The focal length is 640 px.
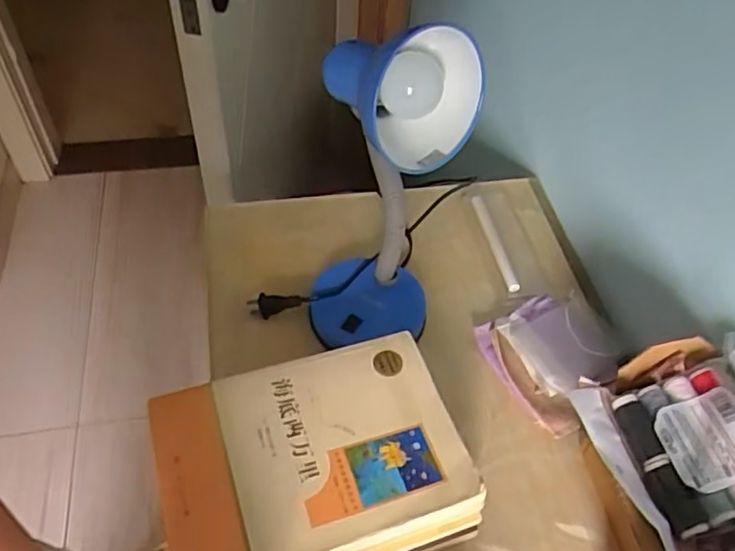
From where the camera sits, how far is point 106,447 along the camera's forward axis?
4.527ft

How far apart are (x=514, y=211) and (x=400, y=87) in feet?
1.241

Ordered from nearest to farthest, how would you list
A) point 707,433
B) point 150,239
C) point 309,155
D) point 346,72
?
point 707,433 → point 346,72 → point 309,155 → point 150,239

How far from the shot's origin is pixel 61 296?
2082 mm

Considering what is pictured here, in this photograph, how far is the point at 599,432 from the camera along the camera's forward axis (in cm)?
48.4

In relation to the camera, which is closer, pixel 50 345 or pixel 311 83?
pixel 311 83

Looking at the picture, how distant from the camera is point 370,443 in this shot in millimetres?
523

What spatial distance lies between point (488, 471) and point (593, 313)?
8.46 inches

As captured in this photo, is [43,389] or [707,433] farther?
[43,389]

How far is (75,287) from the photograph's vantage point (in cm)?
206.8

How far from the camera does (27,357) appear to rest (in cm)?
213.9

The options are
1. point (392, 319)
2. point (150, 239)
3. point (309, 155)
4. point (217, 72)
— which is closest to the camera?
point (392, 319)

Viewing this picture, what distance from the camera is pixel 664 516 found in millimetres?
458

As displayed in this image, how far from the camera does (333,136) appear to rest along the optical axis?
1.255 metres

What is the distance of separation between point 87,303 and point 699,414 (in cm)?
199.6

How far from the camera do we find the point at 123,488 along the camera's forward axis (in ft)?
4.525

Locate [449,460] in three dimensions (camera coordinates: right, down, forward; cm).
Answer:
(6.5, 14.9, 51.5)

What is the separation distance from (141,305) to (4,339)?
46.7 centimetres

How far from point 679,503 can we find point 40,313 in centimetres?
208.9

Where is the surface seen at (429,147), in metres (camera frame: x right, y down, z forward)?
(0.049, -0.103, 0.514)

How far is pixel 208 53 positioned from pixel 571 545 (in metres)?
0.933

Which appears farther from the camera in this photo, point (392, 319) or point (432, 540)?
point (392, 319)

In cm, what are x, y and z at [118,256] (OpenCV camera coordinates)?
(-78.1, -5.8, 201.2)
